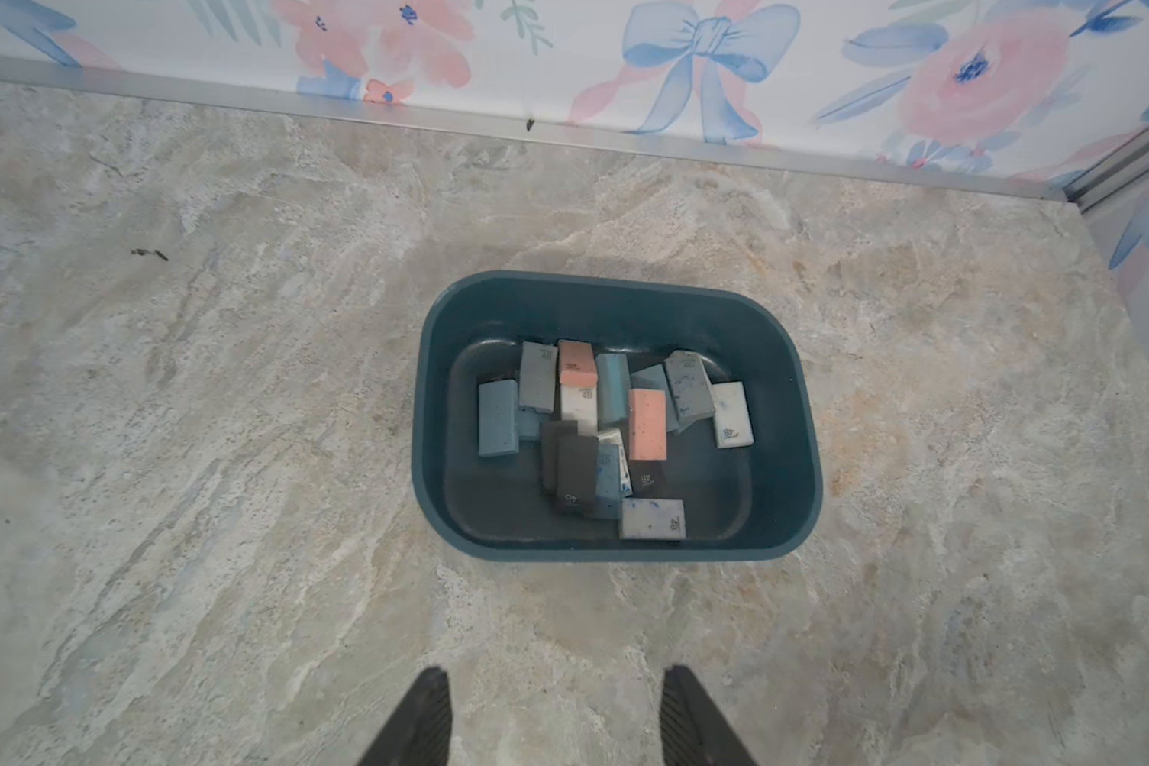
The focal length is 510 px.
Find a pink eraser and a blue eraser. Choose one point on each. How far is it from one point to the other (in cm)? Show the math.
Pink eraser: at (648, 401), depth ≈ 34.1 cm
Blue eraser: at (501, 392), depth ≈ 33.1 cm
Difference in the image plane ≈ 9.7 cm
Depth difference = 34.1 − 33.1 = 1.0 cm
Straight-line distance = √(difference in the image plane² + depth difference²) = √(9.7² + 1.0²) = 9.8 cm
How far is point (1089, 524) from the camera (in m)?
0.424
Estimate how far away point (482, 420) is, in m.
0.329
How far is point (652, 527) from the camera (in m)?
0.340
